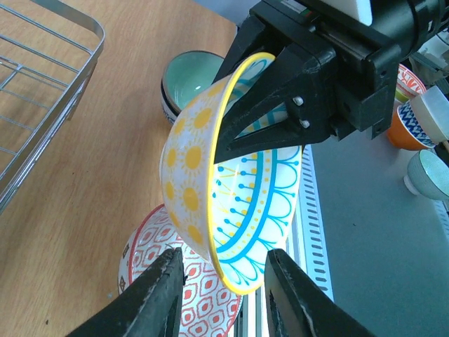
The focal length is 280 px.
Need to know: does aligning with the dish rack at pixel (x=17, y=157) require a leftward move of the jaws? Answer: yes
lateral offset of the yellow-flowered bowl at pixel (x=231, y=207) from the gripper fingers (cm)? Answer: right: 0.5 cm
Find the gripper-frame vertical offset from the pointing axis to the dish rack at pixel (x=17, y=157). (Unit: cm) Answer: up: 0.3 cm
How much further along its pointing direction must the tool tip go to reach the level of the dish rack at pixel (x=17, y=157) (cm)? Answer: 8.2 cm
How much more forward travel do the fingers need to be level with the yellow-flowered bowl at pixel (x=231, y=207) (cm)? Answer: 8.5 cm
